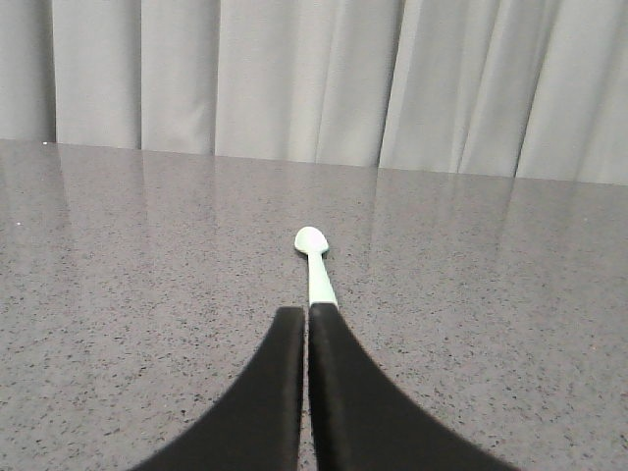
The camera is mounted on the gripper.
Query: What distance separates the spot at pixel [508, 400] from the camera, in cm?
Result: 29.2 cm
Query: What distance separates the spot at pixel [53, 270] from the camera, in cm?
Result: 40.3 cm
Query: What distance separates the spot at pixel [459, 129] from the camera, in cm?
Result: 79.7 cm
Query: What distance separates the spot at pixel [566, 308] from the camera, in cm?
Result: 40.4 cm
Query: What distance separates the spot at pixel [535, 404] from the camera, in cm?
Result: 29.1 cm
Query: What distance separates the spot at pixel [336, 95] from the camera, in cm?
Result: 76.7 cm
